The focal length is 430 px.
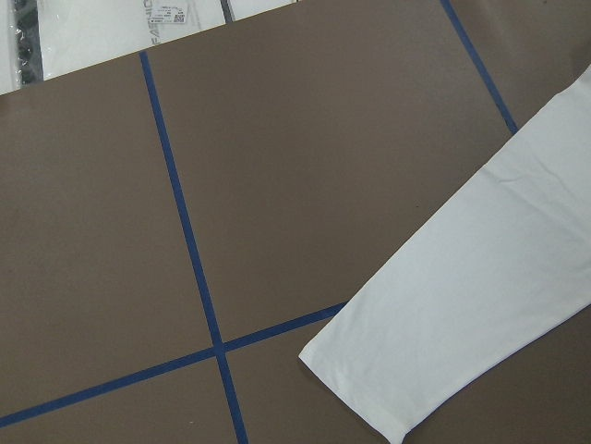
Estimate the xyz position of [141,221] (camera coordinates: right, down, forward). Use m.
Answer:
(-0.180, -0.004, 0.502)

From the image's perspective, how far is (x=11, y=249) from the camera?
502mm

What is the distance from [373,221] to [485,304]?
0.146 metres

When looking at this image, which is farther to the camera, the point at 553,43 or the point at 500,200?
the point at 553,43

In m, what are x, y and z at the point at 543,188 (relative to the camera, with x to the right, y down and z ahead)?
(0.280, -0.041, 0.485)

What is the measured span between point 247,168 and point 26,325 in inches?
11.89

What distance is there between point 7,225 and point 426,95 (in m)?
0.529

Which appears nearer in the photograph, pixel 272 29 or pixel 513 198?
pixel 513 198

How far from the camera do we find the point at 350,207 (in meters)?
0.493

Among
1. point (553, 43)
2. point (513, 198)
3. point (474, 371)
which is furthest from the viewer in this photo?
point (553, 43)

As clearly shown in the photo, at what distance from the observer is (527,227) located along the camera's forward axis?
47.4cm

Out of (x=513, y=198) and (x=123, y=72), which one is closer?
(x=513, y=198)

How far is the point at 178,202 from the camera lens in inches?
19.95

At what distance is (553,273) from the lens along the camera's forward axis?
18.02 inches

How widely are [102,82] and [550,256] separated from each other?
580 millimetres

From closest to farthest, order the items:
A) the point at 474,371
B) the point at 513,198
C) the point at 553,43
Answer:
the point at 474,371
the point at 513,198
the point at 553,43

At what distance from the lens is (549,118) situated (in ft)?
1.669

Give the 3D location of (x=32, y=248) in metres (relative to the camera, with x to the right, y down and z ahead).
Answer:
(-0.308, 0.028, 0.501)

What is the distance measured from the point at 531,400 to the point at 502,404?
0.029 m

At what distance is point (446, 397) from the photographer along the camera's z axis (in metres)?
0.430

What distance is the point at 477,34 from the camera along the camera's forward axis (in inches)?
21.59

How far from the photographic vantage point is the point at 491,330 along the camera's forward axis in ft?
1.460

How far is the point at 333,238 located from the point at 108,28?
53.8cm
